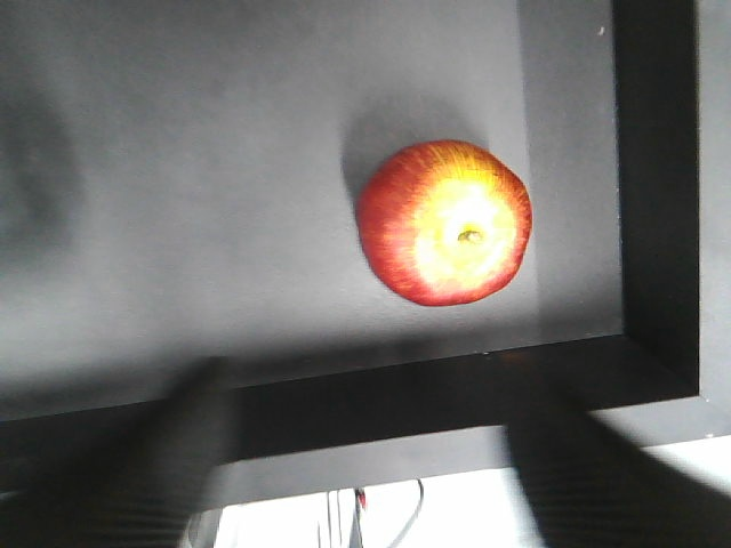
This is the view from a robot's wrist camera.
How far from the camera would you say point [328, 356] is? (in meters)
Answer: 0.312 m
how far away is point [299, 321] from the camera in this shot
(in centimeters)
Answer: 30.6 cm
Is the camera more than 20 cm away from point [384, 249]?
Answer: yep
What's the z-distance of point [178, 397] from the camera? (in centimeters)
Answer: 10.5 cm
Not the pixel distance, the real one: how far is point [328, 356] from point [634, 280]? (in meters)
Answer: 0.164 m
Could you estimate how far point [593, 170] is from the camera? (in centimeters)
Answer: 29.5 cm
